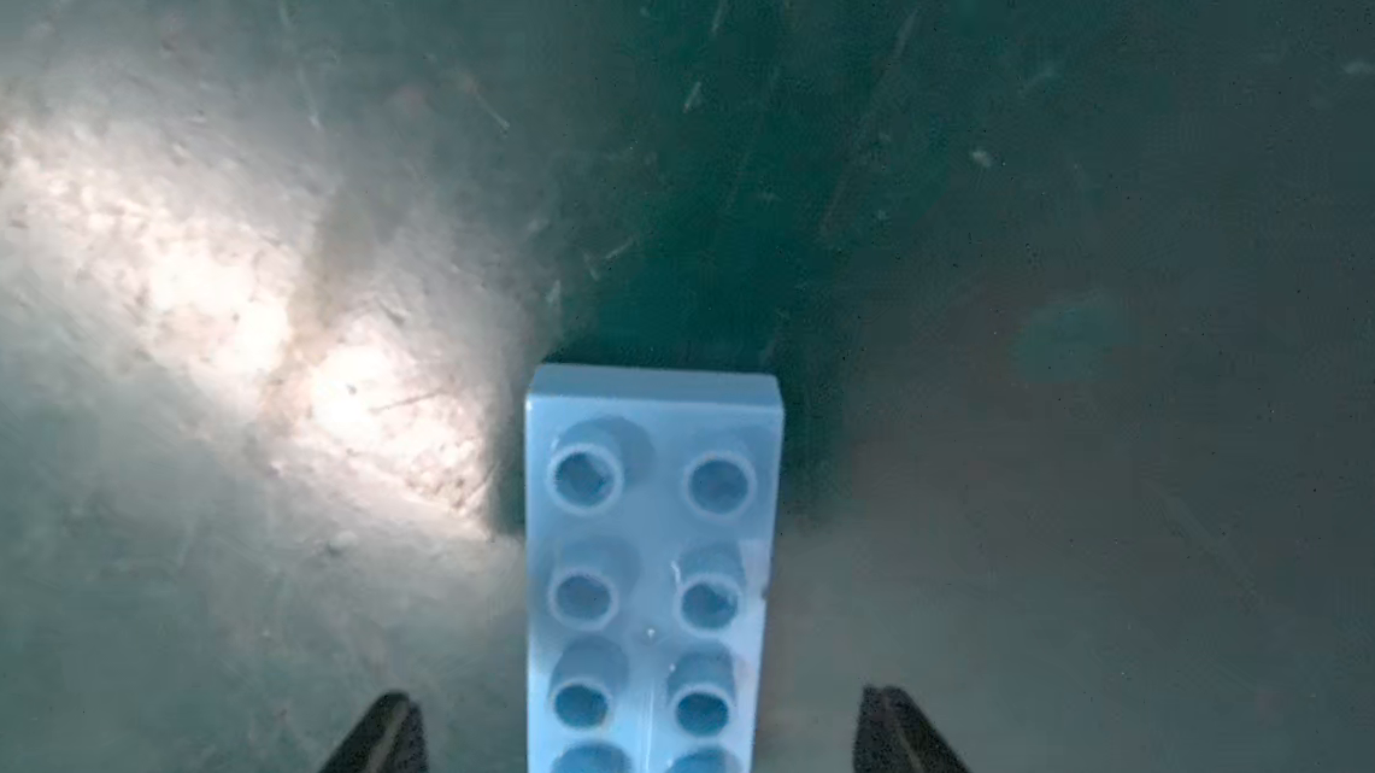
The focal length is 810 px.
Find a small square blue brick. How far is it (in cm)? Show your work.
Location: (653, 450)
Edge pixels: (528, 598), (764, 609)
Size in pixels = √((764 - 528)² + (609 - 598)²) = 236 px
Real size ≈ 3.2 cm
Depth = focal length · real size / size in pixels = 810 · 3.2 / 236 = 11.0 cm
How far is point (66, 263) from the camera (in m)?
0.113
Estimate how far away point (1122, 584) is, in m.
0.123
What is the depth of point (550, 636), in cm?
11.1
